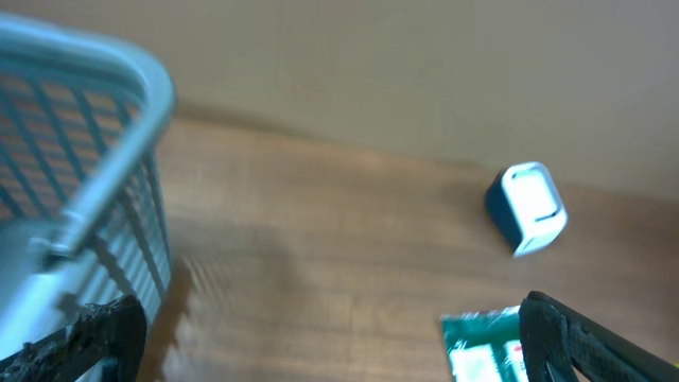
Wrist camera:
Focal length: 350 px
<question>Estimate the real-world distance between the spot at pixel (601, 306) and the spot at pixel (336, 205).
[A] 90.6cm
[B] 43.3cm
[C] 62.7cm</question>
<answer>[B] 43.3cm</answer>
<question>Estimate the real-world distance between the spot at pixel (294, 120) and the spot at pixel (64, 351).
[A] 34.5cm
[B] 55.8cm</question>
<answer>[B] 55.8cm</answer>
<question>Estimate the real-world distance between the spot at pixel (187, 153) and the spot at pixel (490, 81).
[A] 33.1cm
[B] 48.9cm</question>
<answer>[B] 48.9cm</answer>
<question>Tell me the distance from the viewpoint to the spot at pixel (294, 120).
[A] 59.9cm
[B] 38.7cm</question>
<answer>[A] 59.9cm</answer>
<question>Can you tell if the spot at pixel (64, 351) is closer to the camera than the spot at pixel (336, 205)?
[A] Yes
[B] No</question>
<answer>[A] Yes</answer>
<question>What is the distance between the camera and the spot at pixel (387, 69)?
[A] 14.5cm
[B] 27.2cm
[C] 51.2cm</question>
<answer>[C] 51.2cm</answer>
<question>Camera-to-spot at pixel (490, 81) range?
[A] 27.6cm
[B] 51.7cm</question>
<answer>[B] 51.7cm</answer>
